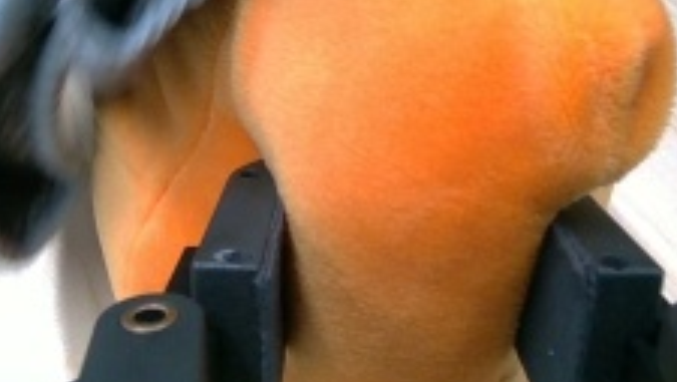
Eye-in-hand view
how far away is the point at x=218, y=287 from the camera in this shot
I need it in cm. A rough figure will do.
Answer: 7cm.
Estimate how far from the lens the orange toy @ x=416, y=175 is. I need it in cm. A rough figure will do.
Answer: 7cm.
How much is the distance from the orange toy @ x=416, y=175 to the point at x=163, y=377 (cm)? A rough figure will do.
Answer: 3cm.
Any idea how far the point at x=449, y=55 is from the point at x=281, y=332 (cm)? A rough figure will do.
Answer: 4cm.
